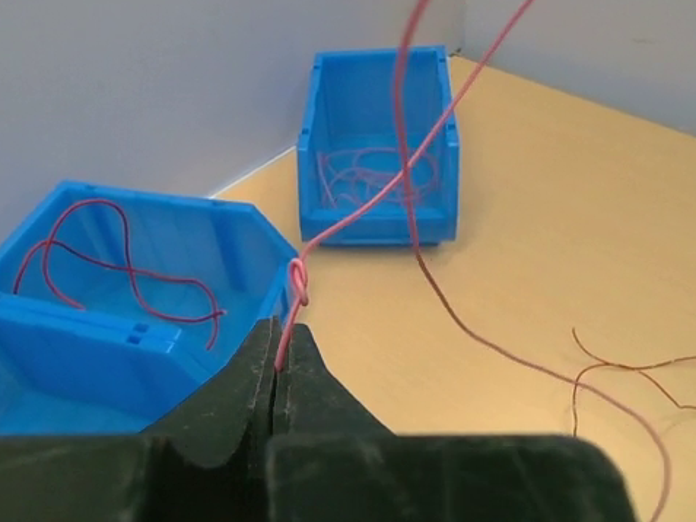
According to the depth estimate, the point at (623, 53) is 745 mm from the camera.
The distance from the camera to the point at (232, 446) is 66 mm.
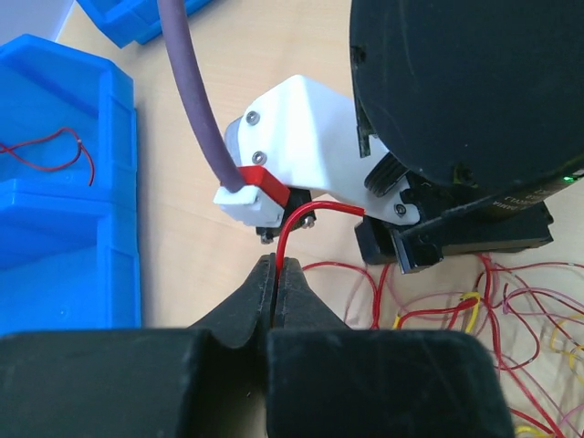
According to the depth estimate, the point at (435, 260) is 144 mm from the camera.
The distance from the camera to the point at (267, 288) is 105 mm.
